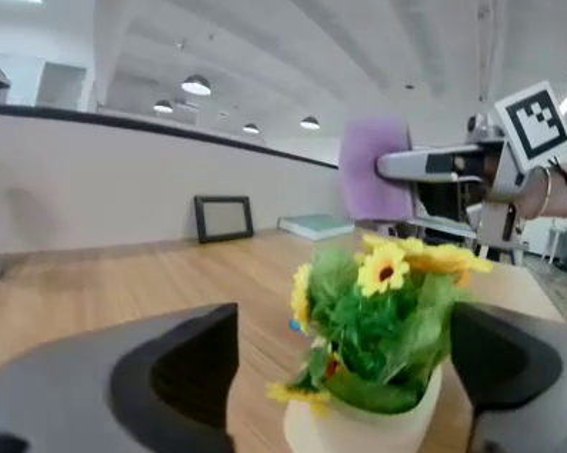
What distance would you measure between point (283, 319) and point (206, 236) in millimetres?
321

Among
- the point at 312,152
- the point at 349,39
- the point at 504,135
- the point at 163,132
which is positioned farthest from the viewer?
the point at 312,152

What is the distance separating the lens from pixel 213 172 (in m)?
0.55

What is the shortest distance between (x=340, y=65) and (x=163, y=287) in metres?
5.23

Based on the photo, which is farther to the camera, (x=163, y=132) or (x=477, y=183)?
(x=163, y=132)

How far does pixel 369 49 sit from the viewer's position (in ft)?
10.10

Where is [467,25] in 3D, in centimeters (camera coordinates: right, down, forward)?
(248.0, -298.2, 154.7)

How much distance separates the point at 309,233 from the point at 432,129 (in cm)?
544.4

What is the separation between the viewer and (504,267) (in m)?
0.45

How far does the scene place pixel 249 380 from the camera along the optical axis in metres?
0.19

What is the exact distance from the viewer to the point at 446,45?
2.17 meters

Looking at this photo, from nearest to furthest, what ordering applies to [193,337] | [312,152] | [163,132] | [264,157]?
[193,337] < [163,132] < [264,157] < [312,152]

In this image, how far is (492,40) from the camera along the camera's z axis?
1.46m

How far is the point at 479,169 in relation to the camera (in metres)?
0.14

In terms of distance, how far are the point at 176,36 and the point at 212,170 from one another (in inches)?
187.96

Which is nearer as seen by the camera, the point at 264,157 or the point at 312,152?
the point at 264,157

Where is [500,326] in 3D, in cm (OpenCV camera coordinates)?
(8.2, 4.4, 5.5)

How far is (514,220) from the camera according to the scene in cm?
13.3

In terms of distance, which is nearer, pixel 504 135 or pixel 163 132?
pixel 504 135

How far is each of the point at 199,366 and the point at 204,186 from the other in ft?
1.68

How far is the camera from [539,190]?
0.11 metres

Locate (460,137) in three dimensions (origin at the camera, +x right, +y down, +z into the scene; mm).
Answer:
(4151, -2113, 3713)

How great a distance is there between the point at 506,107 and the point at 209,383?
0.27 m
